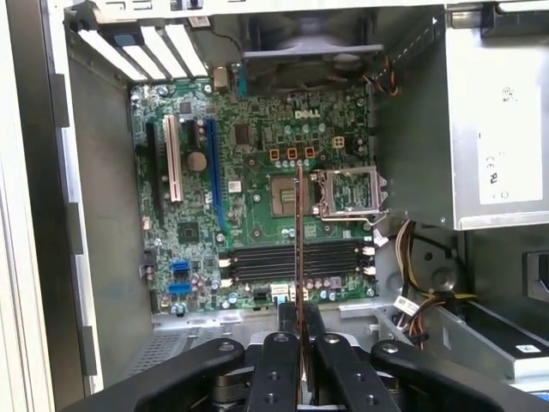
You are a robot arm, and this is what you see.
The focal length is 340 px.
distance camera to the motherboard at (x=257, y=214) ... 35.9 cm.
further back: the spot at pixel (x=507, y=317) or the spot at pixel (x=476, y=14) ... The spot at pixel (x=507, y=317).
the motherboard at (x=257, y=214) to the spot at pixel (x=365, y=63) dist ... 18.1 cm.
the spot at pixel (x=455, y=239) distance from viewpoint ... 37.8 cm.
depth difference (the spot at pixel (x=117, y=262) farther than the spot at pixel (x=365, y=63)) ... 6.0 cm.
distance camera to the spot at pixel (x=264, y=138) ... 35.4 cm.
